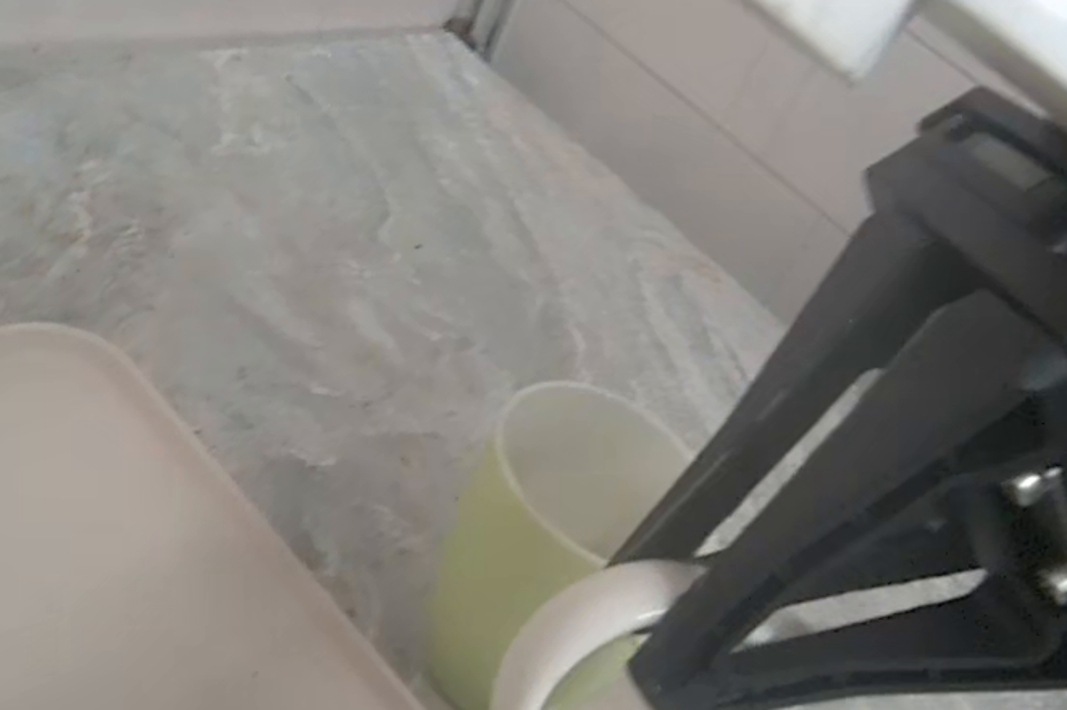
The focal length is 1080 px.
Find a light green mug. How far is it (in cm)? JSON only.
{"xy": [581, 459], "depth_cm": 40.3}
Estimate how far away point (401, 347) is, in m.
0.54
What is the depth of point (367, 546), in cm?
43.9
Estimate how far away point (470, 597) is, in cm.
37.4
